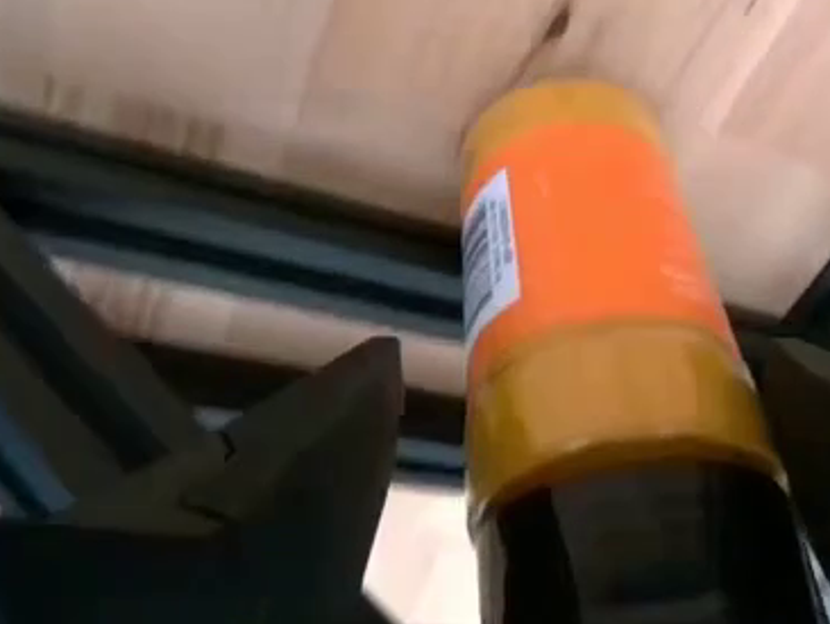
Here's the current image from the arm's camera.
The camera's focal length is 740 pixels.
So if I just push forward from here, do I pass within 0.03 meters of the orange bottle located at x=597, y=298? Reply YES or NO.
YES
